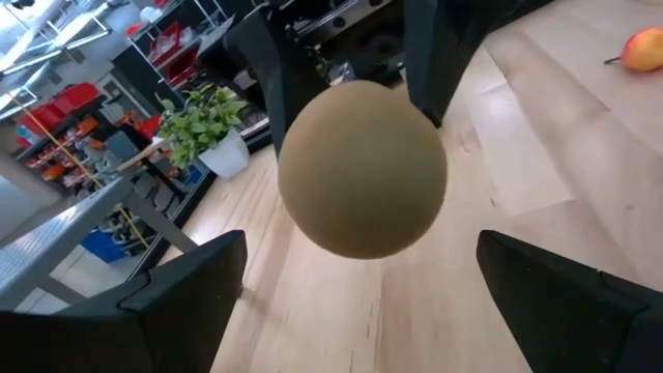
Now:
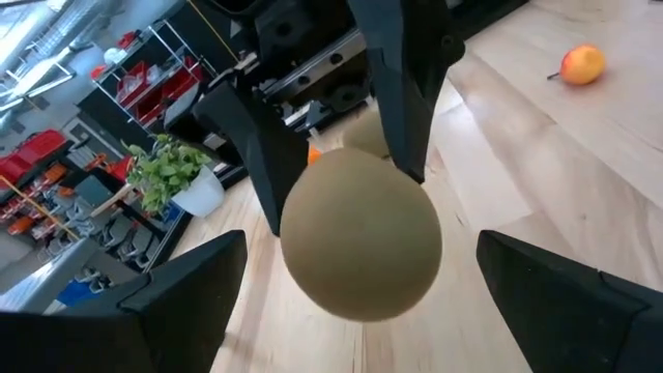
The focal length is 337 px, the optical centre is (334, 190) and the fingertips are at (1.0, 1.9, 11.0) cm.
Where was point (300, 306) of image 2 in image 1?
[320, 268]
